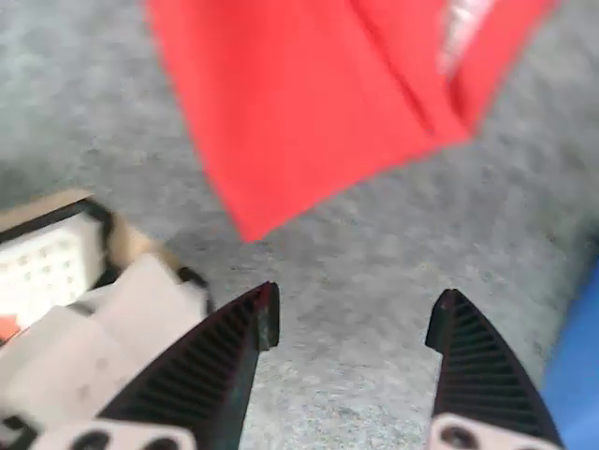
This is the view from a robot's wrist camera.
**Question:** Estimate depth: pixel x=257, y=426. (Unit: centimetres) Just the number.
**Answer:** 24.6

**Question:** Depth ordering question: pixel x=126, y=337 in front of pixel x=471, y=273 relative to the camera? Answer yes or no.
**Answer:** Yes

**Question:** please estimate depth for pixel x=159, y=86
(Unit: centimetres) Just the number.
**Answer:** 16.2

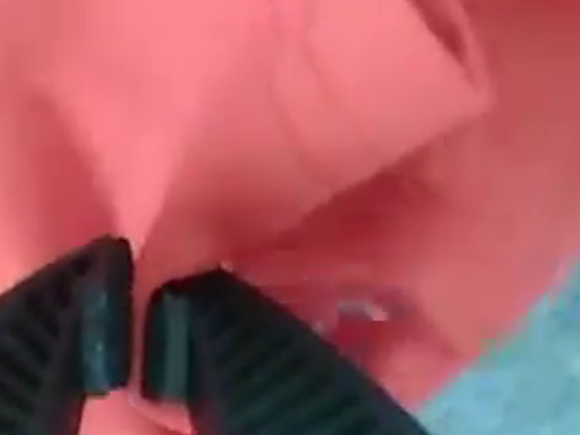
**Question:** Estimate depth: pixel x=128, y=159. (Unit: centimetres) Just the number.
**Answer:** 15.8

**Question:** Depth ordering question: pixel x=40, y=113 in front of pixel x=231, y=280 relative to the camera? Answer yes or no.
**Answer:** No

**Question:** please estimate depth for pixel x=271, y=225
(Unit: centimetres) Just the number.
**Answer:** 15.5

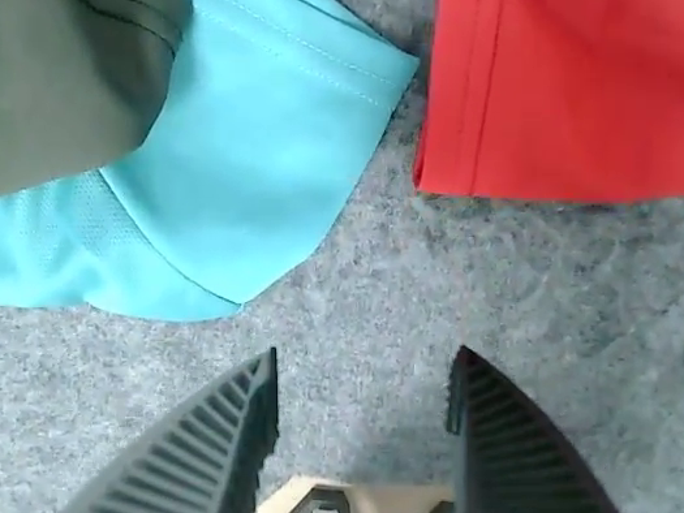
**Question:** Estimate depth: pixel x=347, y=482. (Unit: centimetres) Just the number.
**Answer:** 23.3

**Question:** Depth ordering question: pixel x=265, y=426 in front of pixel x=266, y=276 relative to the camera? Answer yes or no.
**Answer:** Yes

**Question:** please estimate depth for pixel x=50, y=279
(Unit: centimetres) Just the number.
**Answer:** 18.0

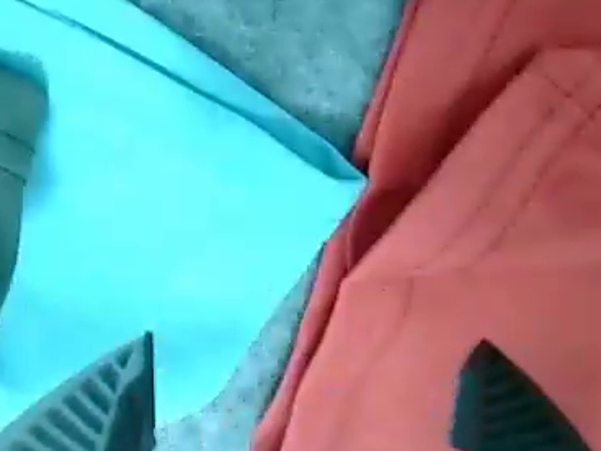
**Question:** Estimate depth: pixel x=494, y=89. (Unit: centimetres) Just the number.
**Answer:** 16.5

**Question:** Depth ordering question: pixel x=595, y=414 in front of pixel x=59, y=123 relative to the camera? Answer yes or no.
**Answer:** No

**Question:** please estimate depth for pixel x=490, y=327
(Unit: centimetres) Just the number.
**Answer:** 20.1

